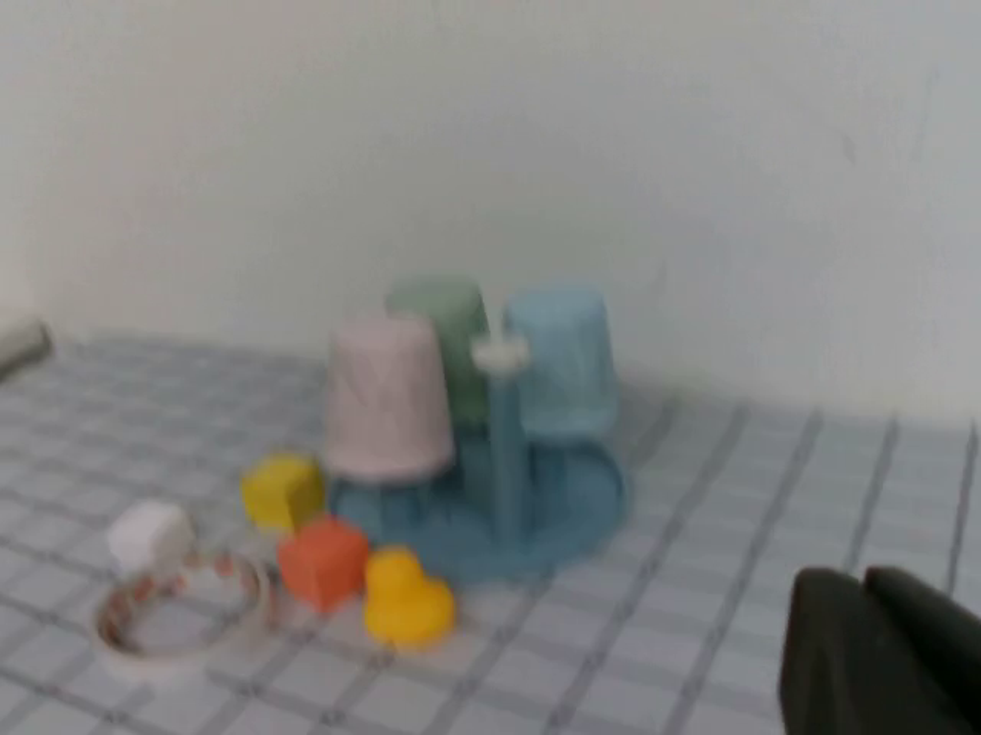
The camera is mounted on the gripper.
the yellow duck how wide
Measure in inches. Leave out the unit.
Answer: 1.5
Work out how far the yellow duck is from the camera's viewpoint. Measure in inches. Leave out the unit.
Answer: 15.4
